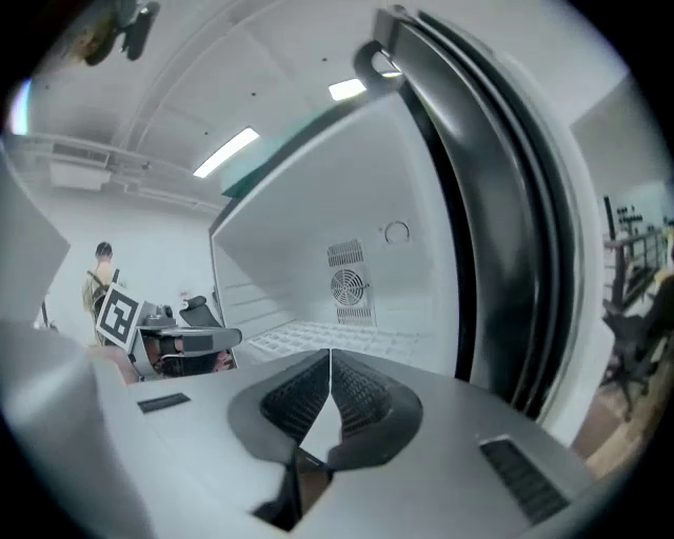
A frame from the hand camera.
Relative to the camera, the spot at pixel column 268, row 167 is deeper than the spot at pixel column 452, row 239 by 0.077 m.
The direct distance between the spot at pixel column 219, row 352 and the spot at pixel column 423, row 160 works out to 0.274 m.
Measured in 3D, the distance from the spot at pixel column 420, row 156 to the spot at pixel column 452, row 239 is 0.048 m.
